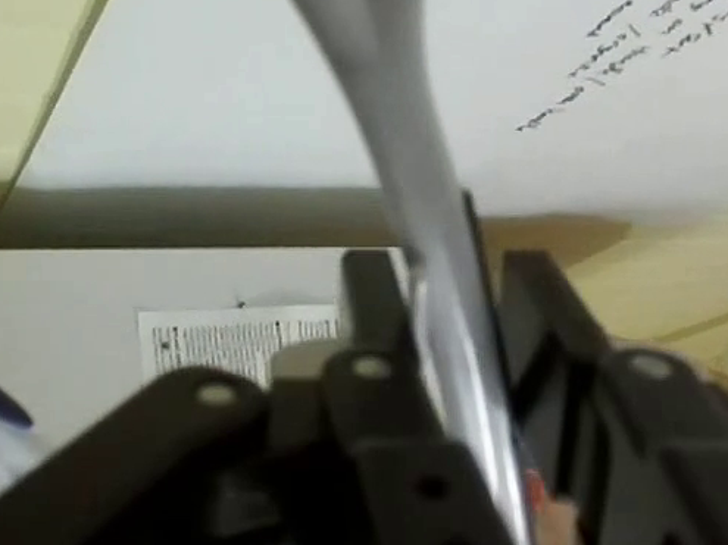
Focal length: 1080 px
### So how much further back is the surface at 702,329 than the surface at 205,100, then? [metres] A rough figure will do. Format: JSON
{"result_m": 1.08}

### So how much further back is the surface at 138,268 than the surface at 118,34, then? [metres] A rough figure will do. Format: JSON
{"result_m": 0.19}

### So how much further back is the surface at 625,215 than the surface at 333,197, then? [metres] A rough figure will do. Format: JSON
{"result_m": 0.19}

